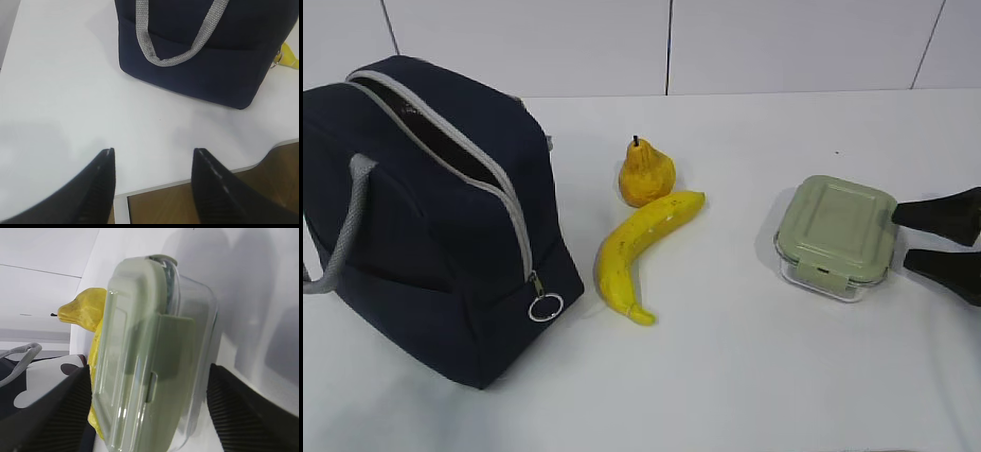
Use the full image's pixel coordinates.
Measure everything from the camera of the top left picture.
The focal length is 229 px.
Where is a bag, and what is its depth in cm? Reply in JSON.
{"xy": [201, 69], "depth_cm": 29.6}
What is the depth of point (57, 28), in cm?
46.9
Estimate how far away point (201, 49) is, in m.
0.27
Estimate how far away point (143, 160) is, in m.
0.30
